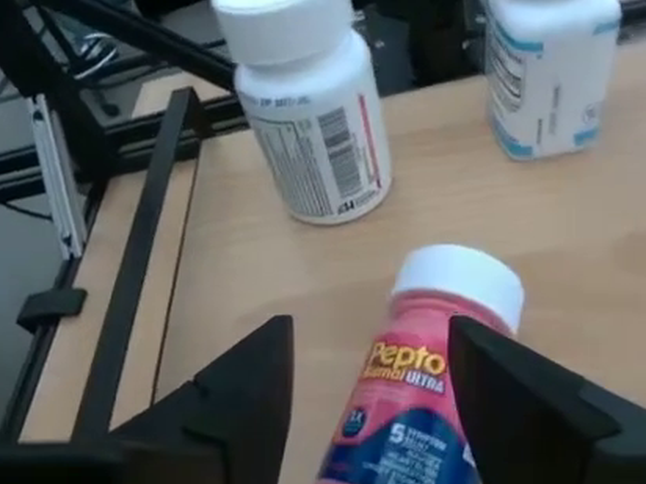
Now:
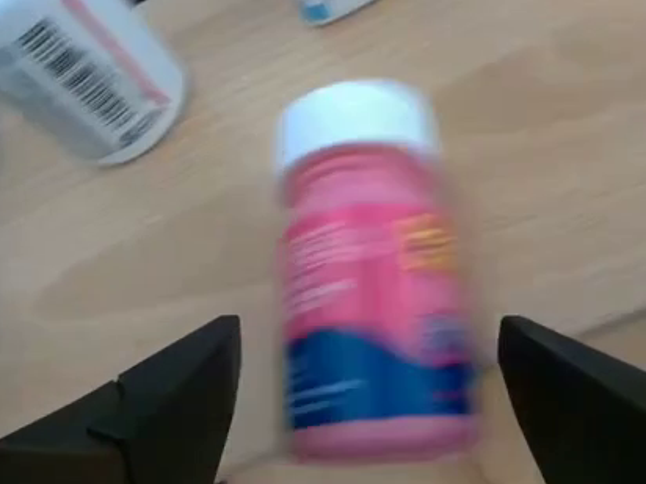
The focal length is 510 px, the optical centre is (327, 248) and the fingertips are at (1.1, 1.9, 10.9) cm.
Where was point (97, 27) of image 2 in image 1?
[366, 120]
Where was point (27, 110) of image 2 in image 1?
[278, 162]
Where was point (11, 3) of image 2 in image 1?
[330, 94]
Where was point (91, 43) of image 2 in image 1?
[360, 130]
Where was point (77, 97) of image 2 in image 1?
[332, 166]
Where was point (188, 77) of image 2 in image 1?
[394, 172]
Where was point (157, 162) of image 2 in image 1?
[357, 233]
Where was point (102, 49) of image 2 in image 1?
[364, 136]
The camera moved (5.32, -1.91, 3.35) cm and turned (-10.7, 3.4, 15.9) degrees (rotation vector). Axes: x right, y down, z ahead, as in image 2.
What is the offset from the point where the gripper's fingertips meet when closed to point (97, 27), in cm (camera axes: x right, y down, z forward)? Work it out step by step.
Match in image 1: (366, 120)
Lens distortion: small
Corrected for the turn = (366, 120) rotated by (10.7, -3.4, -15.9) degrees = (285, 12)
Shift in x = 285 - 97 = 188 px
Pixels from centre = 285 - 327 = -42 px
Depth = (focal length · move right - pixels from centre · move ahead) / shift = (510 · 5.32 - (-42) · 3.35) / 188 = (2713.2 - (-140.7)) / 188 = 2853.9 / 188 = 15.2 cm
Right of the camera = (x - centre x) · depth / focal length = (97 - 327) · 15.2 / 510 = -6.9 cm
Down from the camera = (y - centre y) · depth / focal length = (27 - 248) · 15.2 / 510 = -6.6 cm
Offset = (right, down, depth) - fingertips = (-6.9, -6.6, 15.2) - (1.1, 1.9, 10.9) = (-8.0, -8.5, 4.3) cm
Would closing now pinch that exact spot? no
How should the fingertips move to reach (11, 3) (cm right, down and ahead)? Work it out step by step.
Match in image 1: (330, 94)
Lens distortion: small
Corrected for the turn = (330, 94) rotated by (10.7, -3.4, -15.9) degrees = (239, -7)
Shift in x = 239 - 11 = 228 px
Pixels from centre = 239 - 327 = -88 px
Depth = (focal length · move right - pixels from centre · move ahead) / shift = (510 · 5.32 - (-88) · 3.35) / 228 = (2713.2 - (-294.8)) / 228 = 3008 / 228 = 13.2 cm
Right of the camera = (x - centre x) · depth / focal length = (11 - 327) · 13.2 / 510 = -8.2 cm
Down from the camera = (y - centre y) · depth / focal length = (3 - 248) · 13.2 / 510 = -6.3 cm
Offset = (right, down, depth) - fingertips = (-8.2, -6.3, 13.2) - (1.1, 1.9, 10.9) = (-9.3, -8.2, 2.3) cm
Would closing now pinch that exact spot? no
